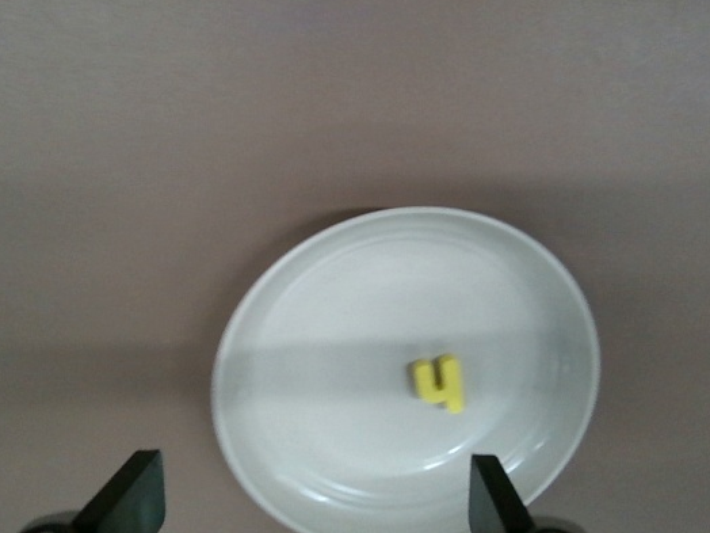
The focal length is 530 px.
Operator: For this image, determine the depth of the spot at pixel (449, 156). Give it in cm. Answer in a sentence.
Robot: Relative to the camera, the spot at pixel (449, 156) sits at a depth of 25.9 cm.
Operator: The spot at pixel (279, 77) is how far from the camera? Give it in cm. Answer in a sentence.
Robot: Measured from the camera, the spot at pixel (279, 77) is 24.2 cm away.
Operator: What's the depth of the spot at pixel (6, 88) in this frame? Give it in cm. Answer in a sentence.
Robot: From where the picture was taken, the spot at pixel (6, 88) is about 23.3 cm away.
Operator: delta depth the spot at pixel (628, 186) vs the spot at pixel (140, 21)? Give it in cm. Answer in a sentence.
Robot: From the camera, the spot at pixel (628, 186) is more distant than the spot at pixel (140, 21) by 4.1 cm.
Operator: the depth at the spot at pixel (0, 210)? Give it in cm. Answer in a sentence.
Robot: The spot at pixel (0, 210) is at a depth of 24.7 cm.
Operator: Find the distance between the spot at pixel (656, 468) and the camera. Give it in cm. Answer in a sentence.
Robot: The spot at pixel (656, 468) lies at roughly 32.4 cm from the camera.
